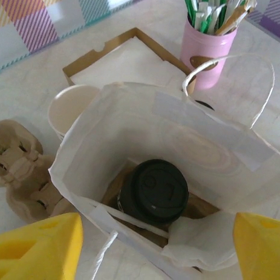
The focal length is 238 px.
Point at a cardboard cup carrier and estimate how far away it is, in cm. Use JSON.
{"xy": [11, 172], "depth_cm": 39.6}
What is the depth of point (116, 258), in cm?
39.9
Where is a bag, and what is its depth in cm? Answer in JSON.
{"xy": [207, 141], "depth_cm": 27.0}
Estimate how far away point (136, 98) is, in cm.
26.0
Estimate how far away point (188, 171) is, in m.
0.353
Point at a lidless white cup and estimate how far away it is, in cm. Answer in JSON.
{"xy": [73, 110], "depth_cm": 35.6}
